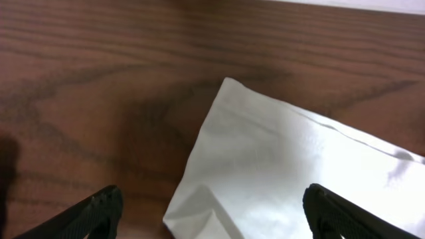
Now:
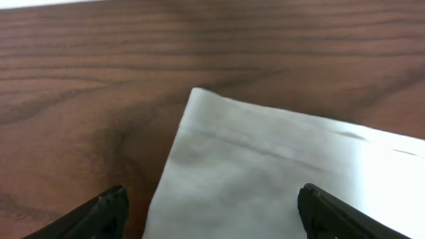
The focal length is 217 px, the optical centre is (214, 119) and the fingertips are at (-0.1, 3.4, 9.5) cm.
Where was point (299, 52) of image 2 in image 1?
[302, 61]
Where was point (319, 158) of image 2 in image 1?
[310, 142]
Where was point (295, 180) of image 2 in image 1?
[293, 156]
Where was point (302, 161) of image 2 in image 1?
[298, 143]
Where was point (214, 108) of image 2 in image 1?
[240, 95]
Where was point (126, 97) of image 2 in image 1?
[169, 76]
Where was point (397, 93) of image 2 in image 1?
[363, 102]
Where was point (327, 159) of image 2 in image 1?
[316, 144]
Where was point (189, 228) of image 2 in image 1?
[215, 180]
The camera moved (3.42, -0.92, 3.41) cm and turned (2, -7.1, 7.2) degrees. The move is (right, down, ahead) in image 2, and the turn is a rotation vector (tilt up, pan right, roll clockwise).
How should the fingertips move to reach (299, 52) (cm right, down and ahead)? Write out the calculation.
Same point in image 1: (302, 61)
Lens distortion: small
Corrected for the turn = (302, 61) rotated by (-2, 7.1, -7.2) degrees = (326, 53)
Disparity in x = 326 - 299 = 27 px
Pixels from centre = 326 - 214 = 112 px
Depth = (focal length * move right - pixels from centre * move ahead) / disparity = (217 * 3.42 - 112 * 3.41) / 27 = (742.14 - 381.92) / 27 = 360.22 / 27 = 13.3 cm
Right of the camera = (x - centre x) * depth / focal length = (299 - 214) * 13.3 / 217 = 5.2 cm
Down from the camera = (y - centre y) * depth / focal length = (52 - 119) * 13.3 / 217 = -4.1 cm
Offset = (right, down, depth) - fingertips = (5.2, -4.1, 13.3) - (-0.1, 3.4, 9.5) = (5.3, -7.5, 3.8) cm
Between the fingers? no
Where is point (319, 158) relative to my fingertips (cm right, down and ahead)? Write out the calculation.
Same point in image 1: (310, 142)
Lens distortion: small
Corrected for the turn = (310, 142) rotated by (-2, 7.1, -7.2) degrees = (347, 137)
Disparity in x = 347 - 319 = 28 px
Pixels from centre = 347 - 214 = 133 px
Depth = (focal length * move right - pixels from centre * move ahead) / disparity = (217 * 3.42 - 133 * 3.41) / 28 = (742.14 - 453.53) / 28 = 288.61 / 28 = 10.3 cm
Right of the camera = (x - centre x) * depth / focal length = (319 - 214) * 10.3 / 217 = 5.0 cm
Down from the camera = (y - centre y) * depth / focal length = (158 - 119) * 10.3 / 217 = 1.9 cm
Offset = (right, down, depth) - fingertips = (5.0, 1.9, 10.3) - (-0.1, 3.4, 9.5) = (5.1, -1.5, 0.8) cm
Between the fingers? no
